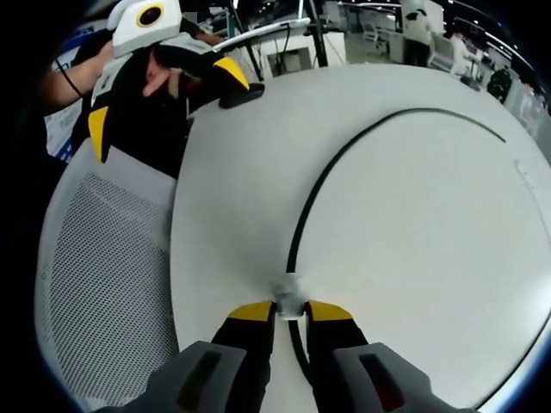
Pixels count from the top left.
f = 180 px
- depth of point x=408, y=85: 0.26 m.
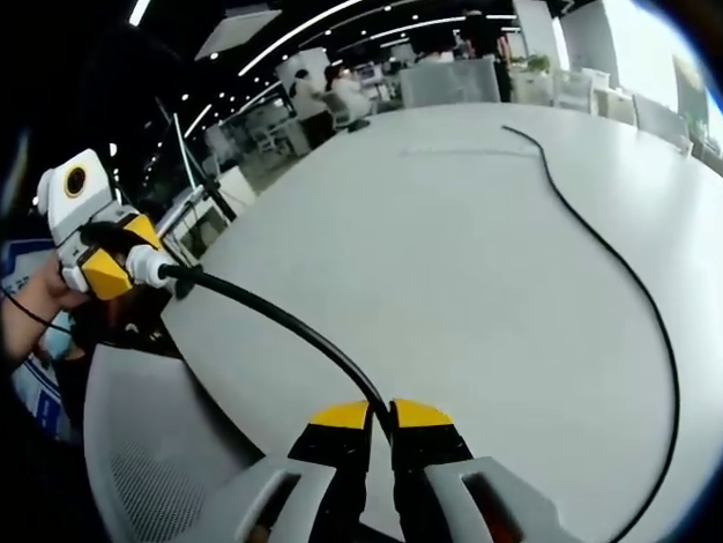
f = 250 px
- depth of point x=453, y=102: 0.83 m.
